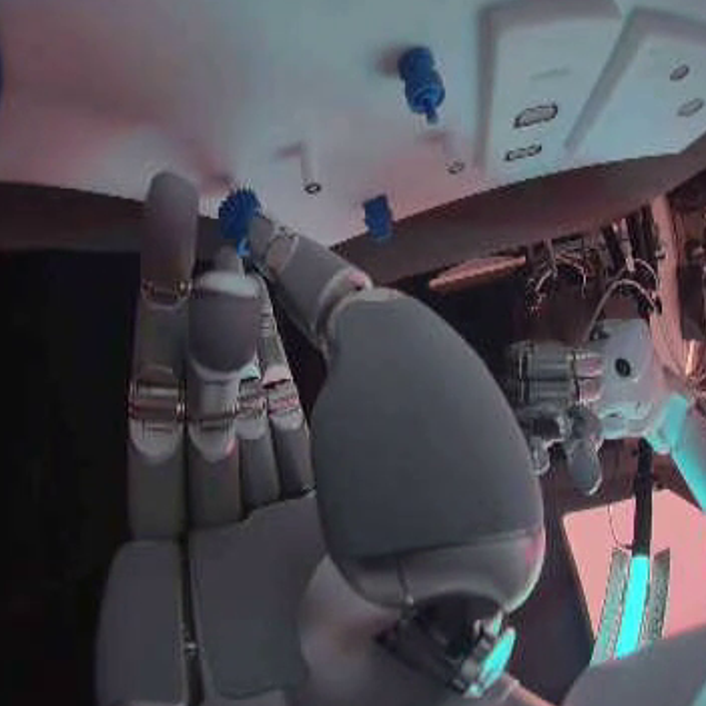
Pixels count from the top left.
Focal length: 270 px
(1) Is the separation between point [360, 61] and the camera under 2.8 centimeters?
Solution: No.
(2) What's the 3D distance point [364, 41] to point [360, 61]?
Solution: I get 0.8 centimeters.
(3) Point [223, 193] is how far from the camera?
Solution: 12.5 centimeters, roughly.
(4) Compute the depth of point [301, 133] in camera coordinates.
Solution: It's roughly 10.1 centimeters from the lens.
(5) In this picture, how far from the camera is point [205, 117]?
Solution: 7.3 centimeters, roughly.
